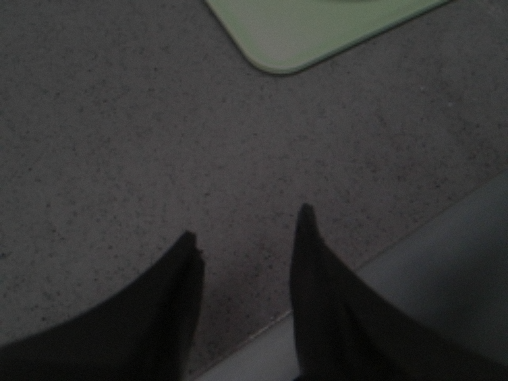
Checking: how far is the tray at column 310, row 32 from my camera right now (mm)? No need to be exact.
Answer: 345
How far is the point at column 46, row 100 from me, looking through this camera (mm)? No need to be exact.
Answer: 308
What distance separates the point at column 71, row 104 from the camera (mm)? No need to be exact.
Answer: 307
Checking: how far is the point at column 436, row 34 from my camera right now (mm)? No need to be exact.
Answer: 354
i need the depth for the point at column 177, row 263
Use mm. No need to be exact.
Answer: 95
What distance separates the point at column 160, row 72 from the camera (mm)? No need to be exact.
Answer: 324
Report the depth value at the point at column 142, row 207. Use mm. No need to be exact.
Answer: 273
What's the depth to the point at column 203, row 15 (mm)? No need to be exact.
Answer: 353
